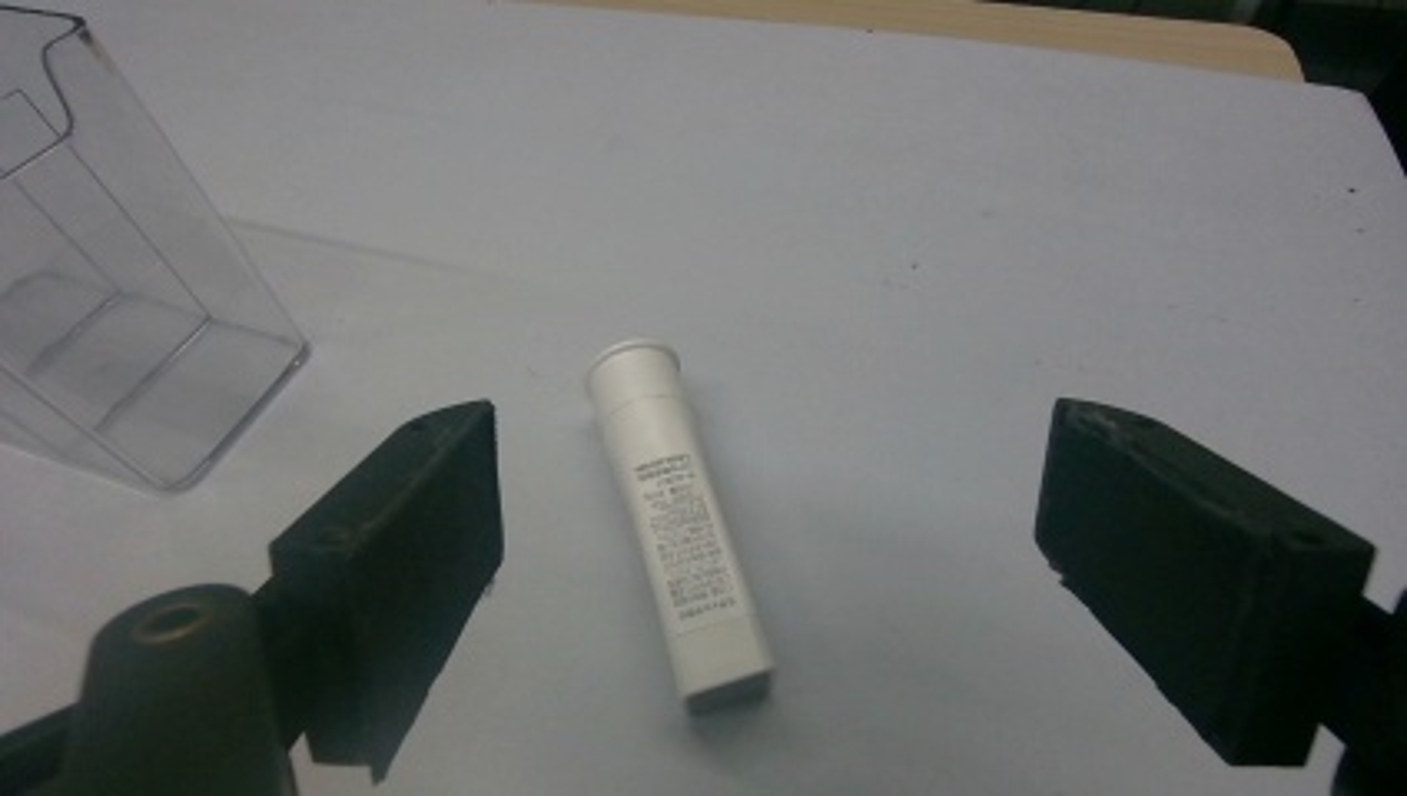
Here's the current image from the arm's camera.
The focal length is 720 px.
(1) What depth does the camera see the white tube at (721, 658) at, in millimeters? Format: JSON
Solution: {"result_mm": 142}
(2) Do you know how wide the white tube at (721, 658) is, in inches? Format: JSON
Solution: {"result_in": 0.7}
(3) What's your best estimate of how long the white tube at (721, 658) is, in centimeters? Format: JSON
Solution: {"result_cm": 9.0}
